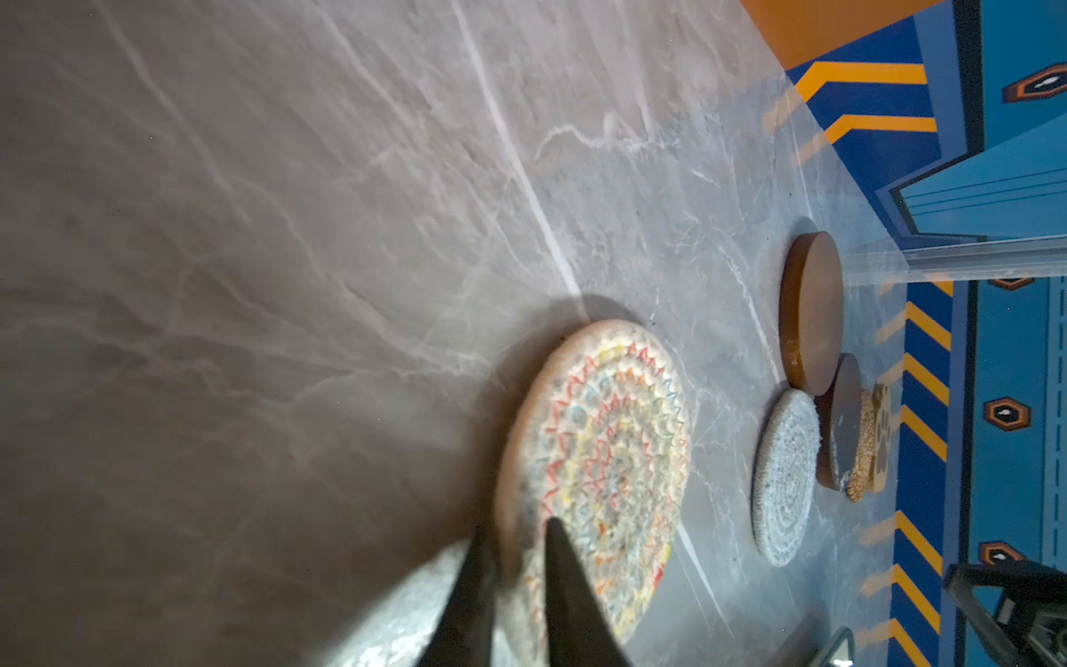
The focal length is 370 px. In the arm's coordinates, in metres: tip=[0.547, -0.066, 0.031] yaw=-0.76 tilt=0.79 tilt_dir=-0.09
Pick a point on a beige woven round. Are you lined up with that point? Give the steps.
Beige woven round: pixel (594, 466)
Spot straight below the gripper: (517, 543)
Error right in the image: about 0.031 m
Error up in the image: about 0.011 m
Image right, in the arm's axes = (cos(yaw), sin(yaw)) = (cos(-0.76), sin(-0.76)) = (0.725, -0.689)
Image up, in the arm's axes = (-sin(yaw), cos(yaw)) = (0.689, 0.725)
Move = error right * image right + error up * image up = 0.031 * (0.725, -0.689) + 0.011 * (0.689, 0.725) = (0.030, -0.013) m
New position = tip + move = (0.547, -0.066) + (0.030, -0.013) = (0.577, -0.079) m
Length of the move = sqrt(0.030^2 + (-0.013)^2) = 0.033 m
Lined up (within 0.02 m)? 0.033 >= 0.02, so no
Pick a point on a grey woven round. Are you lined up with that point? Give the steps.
Grey woven round: pixel (783, 484)
Spot straight below the gripper: (517, 543)
Error right in the image: about 0.218 m
Error up in the image: about -0.044 m, ignoring height (the point only appears above the landing spot because of the viewpoint)
Image right, in the arm's axes = (cos(yaw), sin(yaw)) = (cos(-0.76), sin(-0.76)) = (0.725, -0.689)
Image up, in the arm's axes = (-sin(yaw), cos(yaw)) = (0.689, 0.725)
Move = error right * image right + error up * image up = 0.218 * (0.725, -0.689) + (-0.044) * (0.689, 0.725) = (0.128, -0.182) m
New position = tip + move = (0.547, -0.066) + (0.128, -0.182) = (0.675, -0.248) m
Length of the move = sqrt(0.128^2 + (-0.182)^2) = 0.223 m
Lined up (within 0.02 m)? 0.223 >= 0.02, so no
